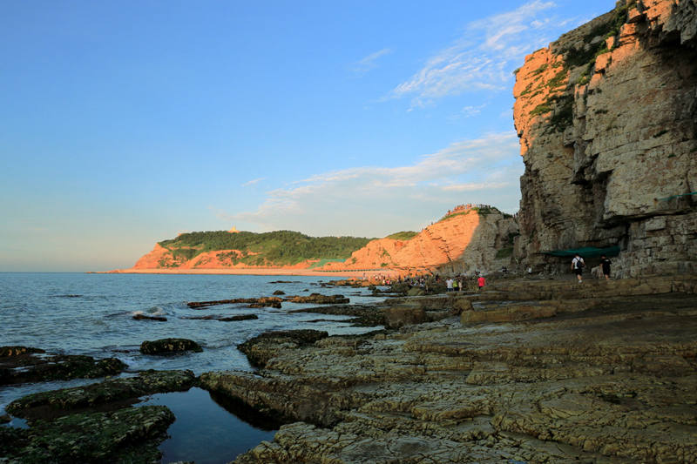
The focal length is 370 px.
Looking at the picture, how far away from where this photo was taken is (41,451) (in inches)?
246

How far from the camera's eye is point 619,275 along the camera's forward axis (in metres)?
21.6

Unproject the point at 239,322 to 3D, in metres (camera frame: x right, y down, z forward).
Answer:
(-7.54, 6.25, 25.33)

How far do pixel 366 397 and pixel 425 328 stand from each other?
908 cm

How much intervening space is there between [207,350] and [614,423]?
1524cm

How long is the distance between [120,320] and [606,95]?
36419 millimetres

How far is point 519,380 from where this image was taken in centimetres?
718

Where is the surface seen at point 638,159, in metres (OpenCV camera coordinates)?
(16.99, -4.24, 21.55)

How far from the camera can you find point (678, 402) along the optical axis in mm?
5281

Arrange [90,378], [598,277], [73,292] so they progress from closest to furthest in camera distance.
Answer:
[90,378], [598,277], [73,292]

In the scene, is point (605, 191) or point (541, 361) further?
point (605, 191)

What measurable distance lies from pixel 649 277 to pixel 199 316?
2854 centimetres

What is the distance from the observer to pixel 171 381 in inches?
417

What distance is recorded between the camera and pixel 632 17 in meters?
22.2

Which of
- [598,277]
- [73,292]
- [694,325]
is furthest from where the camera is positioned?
[73,292]

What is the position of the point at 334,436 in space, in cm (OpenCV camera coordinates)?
(-22, 316, 568)

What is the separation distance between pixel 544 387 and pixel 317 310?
85.3 feet

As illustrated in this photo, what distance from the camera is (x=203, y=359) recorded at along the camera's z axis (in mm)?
14406

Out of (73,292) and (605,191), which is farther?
(73,292)

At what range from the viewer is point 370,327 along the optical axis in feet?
69.0

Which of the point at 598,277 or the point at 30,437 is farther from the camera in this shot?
the point at 598,277

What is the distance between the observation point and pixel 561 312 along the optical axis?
14.2 metres

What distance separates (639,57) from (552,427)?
87.4 ft
